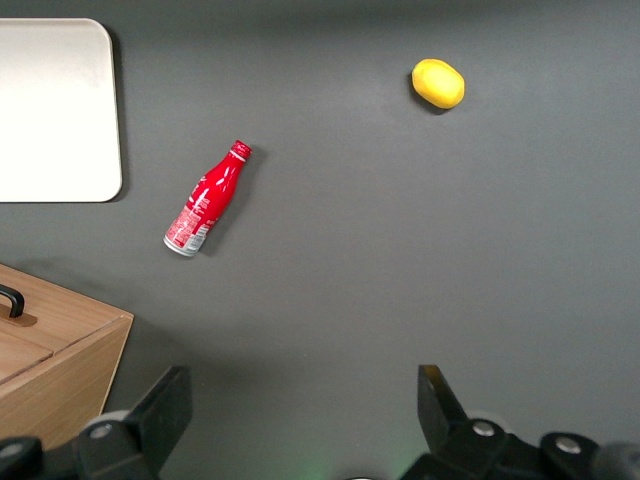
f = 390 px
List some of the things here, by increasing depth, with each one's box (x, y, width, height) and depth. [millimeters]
- wooden box: [0, 265, 133, 184], 466 mm
- yellow lemon: [412, 59, 53, 50], 526 mm
- red bottle: [164, 140, 88, 117], 550 mm
- white tray: [0, 19, 122, 183], 583 mm

